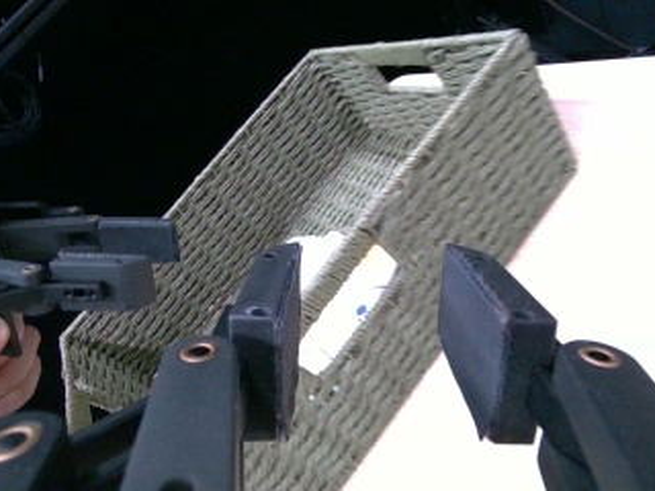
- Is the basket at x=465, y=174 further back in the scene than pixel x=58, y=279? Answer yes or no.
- Yes
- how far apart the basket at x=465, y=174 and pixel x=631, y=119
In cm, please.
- About 15.6 cm
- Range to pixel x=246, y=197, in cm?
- About 46.9 cm
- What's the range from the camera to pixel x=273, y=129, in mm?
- About 465 mm
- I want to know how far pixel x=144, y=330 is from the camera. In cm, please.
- About 44.9 cm
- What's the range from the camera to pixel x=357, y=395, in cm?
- About 27.3 cm
